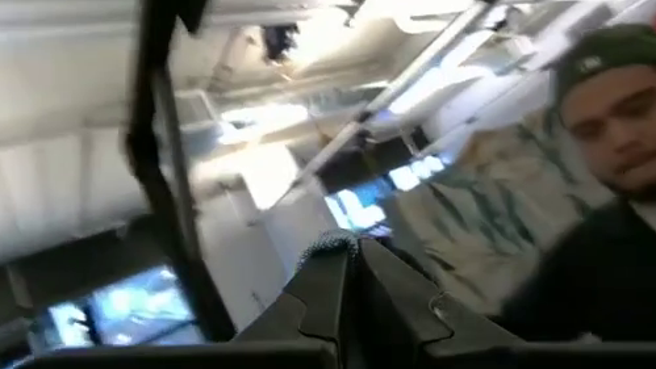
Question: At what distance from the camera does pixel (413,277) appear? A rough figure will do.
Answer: Close to 8cm.

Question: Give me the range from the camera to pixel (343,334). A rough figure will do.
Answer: It's about 7cm away.

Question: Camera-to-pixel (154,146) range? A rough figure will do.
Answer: Maybe 61cm.

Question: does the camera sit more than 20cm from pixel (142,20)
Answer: Yes

